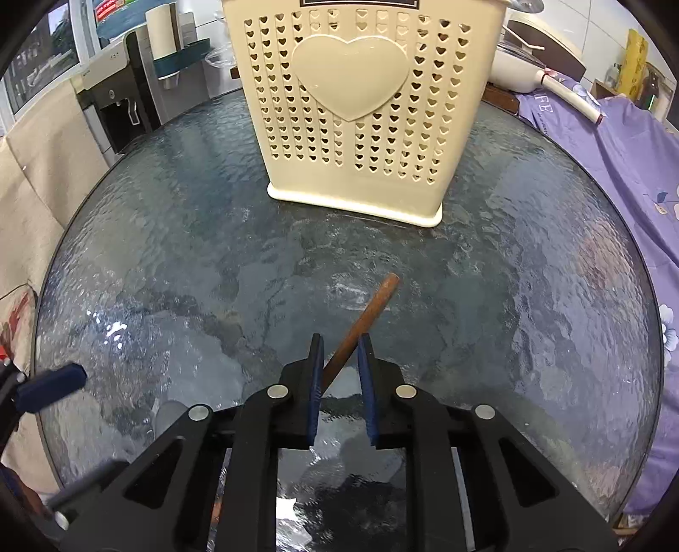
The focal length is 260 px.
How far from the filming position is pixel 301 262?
162 mm

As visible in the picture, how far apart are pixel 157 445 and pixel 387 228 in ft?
0.56

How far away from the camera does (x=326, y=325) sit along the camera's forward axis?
0.457 ft

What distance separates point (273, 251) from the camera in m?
0.17

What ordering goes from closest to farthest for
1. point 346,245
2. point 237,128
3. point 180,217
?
point 346,245, point 180,217, point 237,128

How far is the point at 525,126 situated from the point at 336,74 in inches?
16.86

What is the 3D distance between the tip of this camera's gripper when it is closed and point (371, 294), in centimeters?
3.7

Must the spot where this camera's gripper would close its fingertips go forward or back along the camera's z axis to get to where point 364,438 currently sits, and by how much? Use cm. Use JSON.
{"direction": "back", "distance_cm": 2.2}

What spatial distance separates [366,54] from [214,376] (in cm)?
17.9

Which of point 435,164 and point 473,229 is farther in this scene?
point 473,229

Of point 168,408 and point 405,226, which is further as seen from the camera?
point 405,226

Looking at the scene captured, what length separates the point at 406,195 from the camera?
0.16m

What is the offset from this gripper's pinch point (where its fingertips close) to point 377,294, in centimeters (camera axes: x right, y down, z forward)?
(2.0, -2.5, 1.4)

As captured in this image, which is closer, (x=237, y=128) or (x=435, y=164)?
(x=435, y=164)

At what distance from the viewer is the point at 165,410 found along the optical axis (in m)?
0.11

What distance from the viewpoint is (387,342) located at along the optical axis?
0.438 ft

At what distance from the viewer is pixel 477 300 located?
0.476ft

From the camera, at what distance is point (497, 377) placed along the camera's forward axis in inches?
4.68

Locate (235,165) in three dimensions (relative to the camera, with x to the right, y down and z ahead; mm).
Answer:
(-100, -105, 225)

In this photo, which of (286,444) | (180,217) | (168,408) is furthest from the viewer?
(180,217)

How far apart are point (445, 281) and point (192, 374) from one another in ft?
0.53

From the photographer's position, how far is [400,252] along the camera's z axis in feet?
0.54

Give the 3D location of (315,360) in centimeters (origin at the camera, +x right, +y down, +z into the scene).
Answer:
(-0.9, 3.3, 9.8)

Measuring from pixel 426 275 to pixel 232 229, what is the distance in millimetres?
138

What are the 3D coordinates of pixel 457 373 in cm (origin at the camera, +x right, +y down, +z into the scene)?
(6.3, 5.3, 12.2)

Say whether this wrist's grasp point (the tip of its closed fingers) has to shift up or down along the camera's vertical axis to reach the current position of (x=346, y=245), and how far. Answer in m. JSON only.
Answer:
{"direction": "up", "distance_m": 0.055}

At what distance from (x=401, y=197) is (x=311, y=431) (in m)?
0.15
